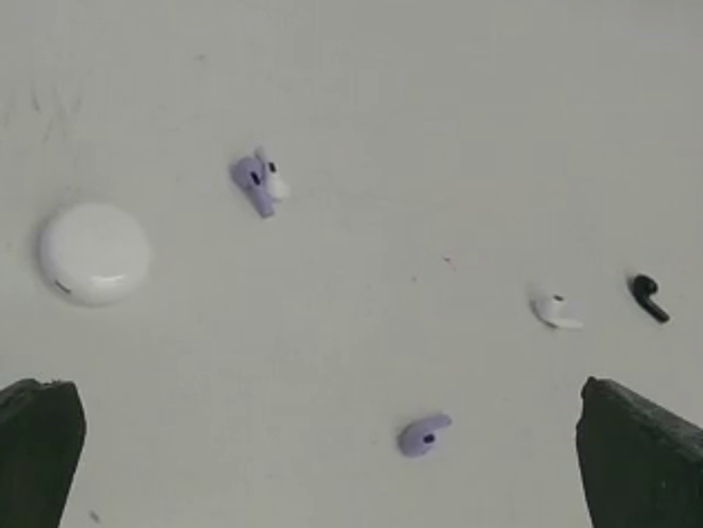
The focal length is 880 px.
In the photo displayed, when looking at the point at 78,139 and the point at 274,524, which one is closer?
the point at 274,524

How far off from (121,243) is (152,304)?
3.1cm

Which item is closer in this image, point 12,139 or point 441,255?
point 12,139

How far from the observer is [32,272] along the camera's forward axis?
1.248ft

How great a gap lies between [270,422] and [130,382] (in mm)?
66

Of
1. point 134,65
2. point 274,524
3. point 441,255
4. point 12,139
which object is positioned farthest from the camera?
point 441,255

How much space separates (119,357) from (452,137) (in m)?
0.253

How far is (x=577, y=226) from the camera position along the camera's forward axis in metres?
0.545

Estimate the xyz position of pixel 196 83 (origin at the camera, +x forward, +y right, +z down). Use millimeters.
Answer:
(469, -83, -97)

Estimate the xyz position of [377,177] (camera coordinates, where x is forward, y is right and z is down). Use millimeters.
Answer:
(493, 14, -48)

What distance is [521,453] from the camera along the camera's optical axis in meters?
0.448

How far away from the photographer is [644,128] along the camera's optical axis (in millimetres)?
621

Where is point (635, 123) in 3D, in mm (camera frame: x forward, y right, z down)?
(620, 198, -98)

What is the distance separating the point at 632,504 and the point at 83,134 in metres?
0.361

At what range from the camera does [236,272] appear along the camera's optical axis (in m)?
0.426

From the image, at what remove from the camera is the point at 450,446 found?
431 millimetres

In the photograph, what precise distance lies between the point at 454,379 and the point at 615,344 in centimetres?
11.8

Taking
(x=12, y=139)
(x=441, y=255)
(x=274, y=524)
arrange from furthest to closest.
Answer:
(x=441, y=255) → (x=12, y=139) → (x=274, y=524)

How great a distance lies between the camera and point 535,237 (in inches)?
20.65

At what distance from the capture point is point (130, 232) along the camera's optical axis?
1.292 ft

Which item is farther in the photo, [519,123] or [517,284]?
[519,123]

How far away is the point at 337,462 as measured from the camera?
40.0 centimetres

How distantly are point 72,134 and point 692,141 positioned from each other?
0.440 metres
